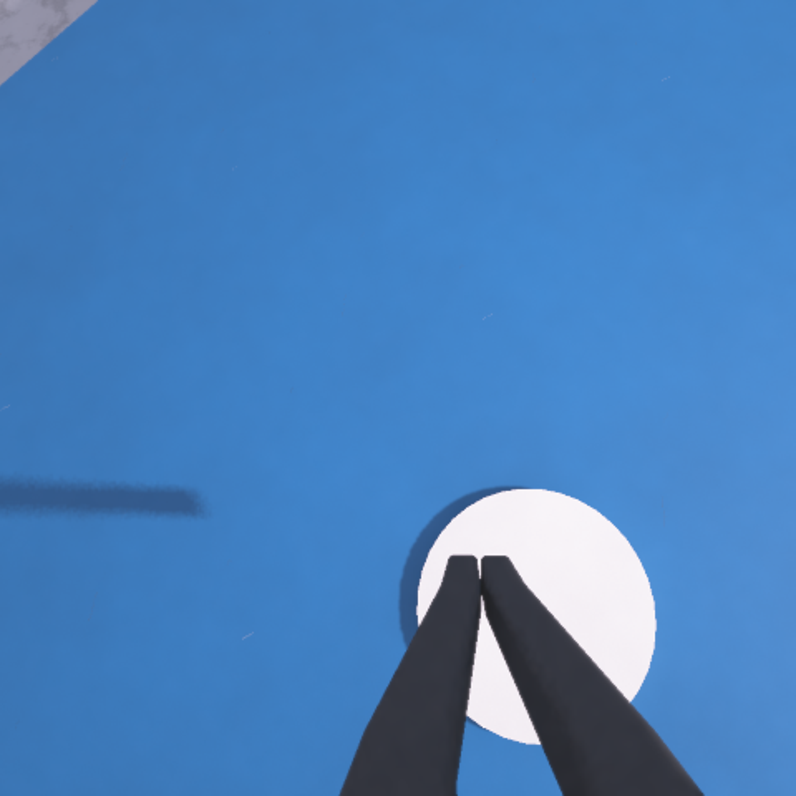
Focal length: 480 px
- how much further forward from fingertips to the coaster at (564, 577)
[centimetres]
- 5.2 centimetres
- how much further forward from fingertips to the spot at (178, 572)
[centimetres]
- 7.0 centimetres
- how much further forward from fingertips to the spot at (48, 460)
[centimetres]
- 9.4 centimetres
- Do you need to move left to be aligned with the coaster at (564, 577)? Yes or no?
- no
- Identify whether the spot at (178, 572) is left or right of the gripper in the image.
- left
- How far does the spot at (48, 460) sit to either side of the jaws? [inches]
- 8.3 inches left
